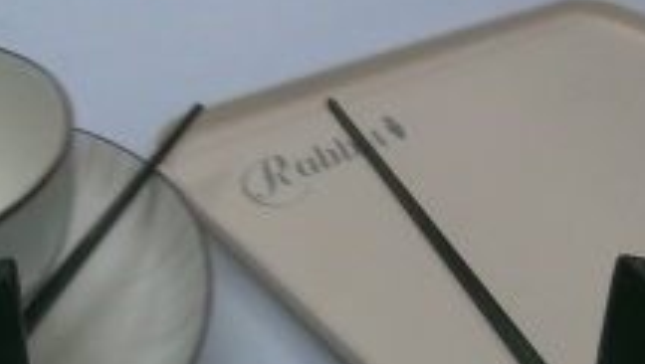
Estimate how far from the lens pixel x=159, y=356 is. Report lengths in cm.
18.1 centimetres
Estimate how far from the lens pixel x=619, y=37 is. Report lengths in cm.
47.1 centimetres
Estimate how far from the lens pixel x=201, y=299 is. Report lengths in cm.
18.4 centimetres
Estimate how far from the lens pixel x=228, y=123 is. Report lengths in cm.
31.0 centimetres
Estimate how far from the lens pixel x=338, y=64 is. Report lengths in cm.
35.5 centimetres
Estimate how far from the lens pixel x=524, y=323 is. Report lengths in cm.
23.7 centimetres
